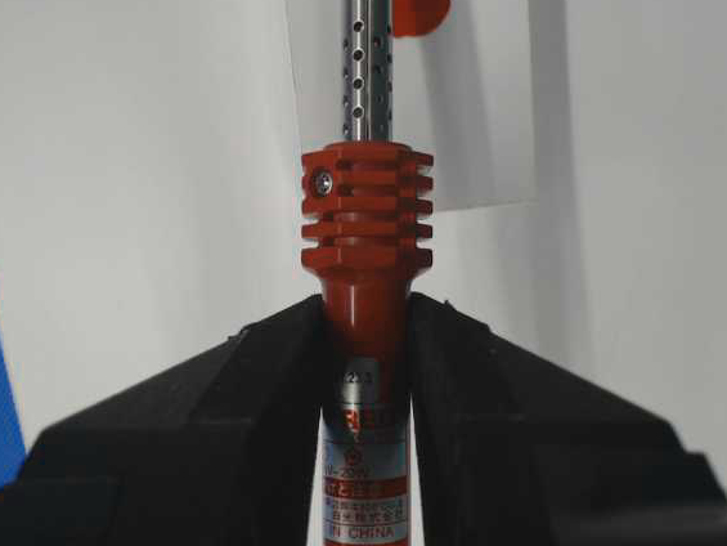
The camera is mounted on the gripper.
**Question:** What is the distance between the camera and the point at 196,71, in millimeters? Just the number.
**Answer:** 201

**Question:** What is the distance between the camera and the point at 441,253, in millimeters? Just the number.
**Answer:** 214

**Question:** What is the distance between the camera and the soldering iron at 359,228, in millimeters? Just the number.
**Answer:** 145

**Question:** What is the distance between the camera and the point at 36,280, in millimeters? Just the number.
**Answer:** 209

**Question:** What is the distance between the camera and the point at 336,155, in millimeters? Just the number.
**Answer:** 147

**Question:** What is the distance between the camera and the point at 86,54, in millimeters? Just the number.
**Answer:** 199

